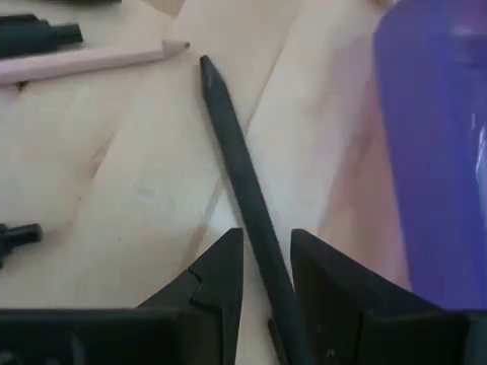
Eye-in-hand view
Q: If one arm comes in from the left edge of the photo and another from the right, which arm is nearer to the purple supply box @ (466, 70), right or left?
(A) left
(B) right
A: (B)
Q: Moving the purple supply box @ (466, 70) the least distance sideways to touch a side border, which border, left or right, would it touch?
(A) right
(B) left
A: (A)
